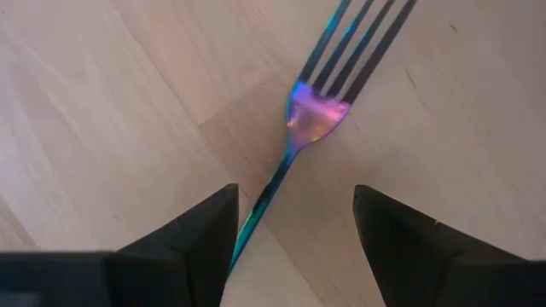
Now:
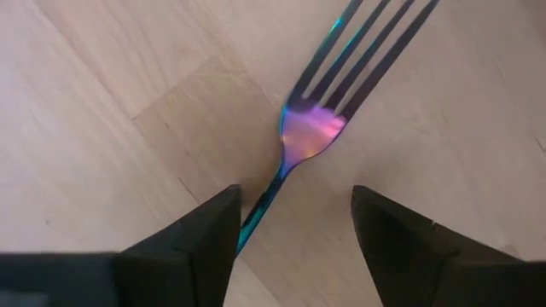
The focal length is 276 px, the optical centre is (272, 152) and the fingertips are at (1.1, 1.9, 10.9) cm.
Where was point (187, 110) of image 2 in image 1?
[247, 119]
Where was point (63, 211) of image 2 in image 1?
[131, 207]
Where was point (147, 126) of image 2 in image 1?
[211, 133]
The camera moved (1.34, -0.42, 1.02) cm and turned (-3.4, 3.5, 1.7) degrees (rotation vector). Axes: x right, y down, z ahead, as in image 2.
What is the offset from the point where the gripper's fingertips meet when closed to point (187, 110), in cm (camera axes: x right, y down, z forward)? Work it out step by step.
In image 1: (247, 119)
Lens distortion: small
With the camera's turn undone = (247, 119) rotated by (3.4, -3.5, -1.7) degrees = (228, 103)
Parallax in x = 228 − 187 = 41 px
Pixels from centre = 228 − 272 = -44 px
Depth = (focal length × move right − pixels from centre × move ahead) / parallax = (276 × 1.34 − (-44) × 1.02) / 41 = (369.84 − (-44.88)) / 41 = 414.72 / 41 = 10.1 cm
Right of the camera = (x − centre x) × depth / focal length = (187 − 272) × 10.1 / 276 = -3.1 cm
Down from the camera = (y − centre y) × depth / focal length = (110 − 152) × 10.1 / 276 = -1.5 cm
From the fingertips = (right, down, depth) − fingertips = (-3.1, -1.5, 10.1) − (1.1, 1.9, 10.9) = (-4.2, -3.4, -0.8) cm
Between the fingers? no
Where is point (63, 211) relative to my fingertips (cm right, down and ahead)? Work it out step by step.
In image 1: (131, 207)
Lens distortion: small
With the camera's turn undone = (131, 207) rotated by (3.4, -3.5, -1.7) degrees = (112, 196)
Parallax in x = 112 − 63 = 49 px
Pixels from centre = 112 − 272 = -160 px
Depth = (focal length × move right − pixels from centre × move ahead) / parallax = (276 × 1.34 − (-160) × 1.02) / 49 = (369.84 − (-163.2)) / 49 = 533.04 / 49 = 10.9 cm
Right of the camera ≈ -8.4 cm
Down from the camera ≈ 2.4 cm
From the fingertips = (right, down, depth) − fingertips = (-8.4, 2.4, 10.9) − (1.1, 1.9, 10.9) = (-9.5, 0.5, 0.0) cm
Between the fingers? no
